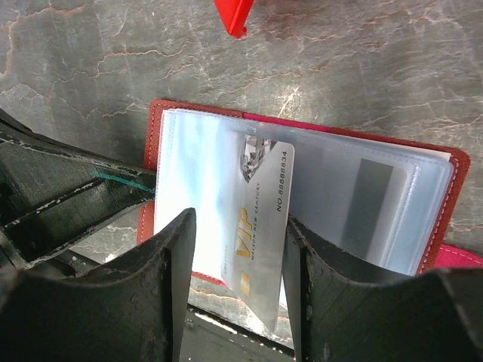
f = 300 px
- What is the lateral distance, with direction, from the gripper tips to the wallet seen at <451, 161>? Reply in plain English.
- Centering the tool tip on the wallet seen at <451, 161> calls for a sideways translation of 8.9 centimetres to the right.
